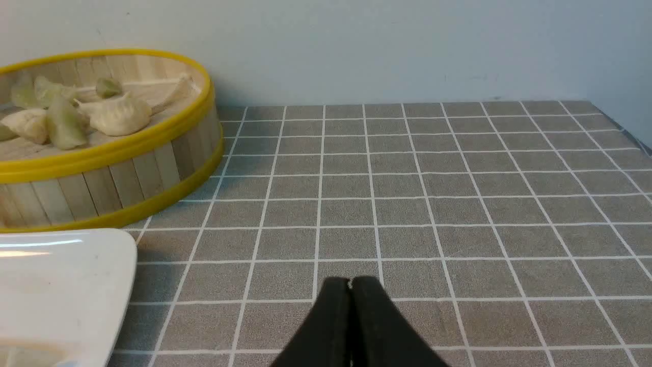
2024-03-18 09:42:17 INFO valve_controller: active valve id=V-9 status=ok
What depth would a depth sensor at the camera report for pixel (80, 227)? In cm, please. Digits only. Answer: 36.8
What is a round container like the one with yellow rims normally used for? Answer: Holding or serving food
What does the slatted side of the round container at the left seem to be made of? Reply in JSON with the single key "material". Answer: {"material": "wood"}
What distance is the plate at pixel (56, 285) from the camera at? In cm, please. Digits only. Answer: 32.0
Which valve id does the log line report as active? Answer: The log line reports V-9 as the active valve id.
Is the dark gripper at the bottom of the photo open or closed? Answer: The gripper looks closed, with its fingertips together.
